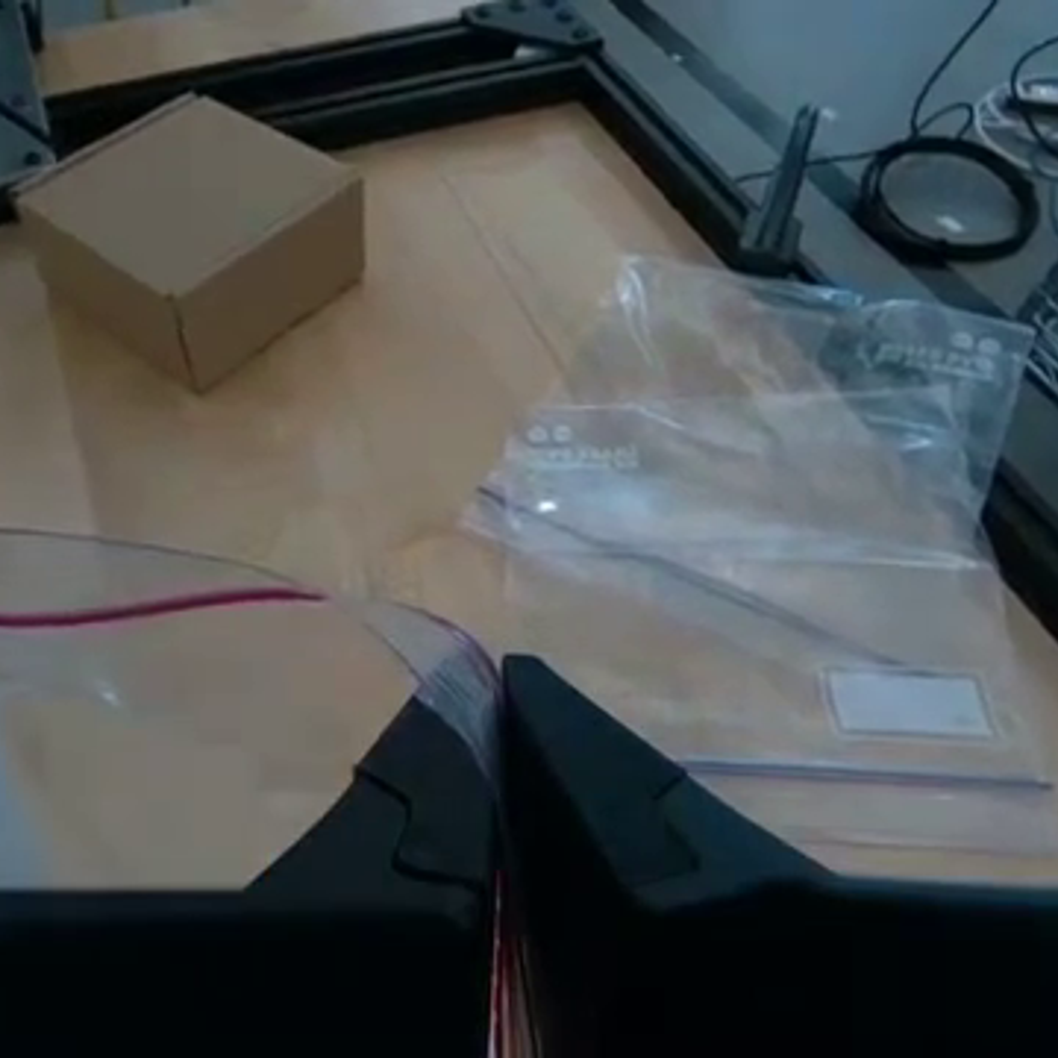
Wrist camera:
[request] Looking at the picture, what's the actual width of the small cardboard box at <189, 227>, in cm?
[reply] 11.8 centimetres.
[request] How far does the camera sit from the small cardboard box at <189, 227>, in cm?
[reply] 38.0 centimetres.
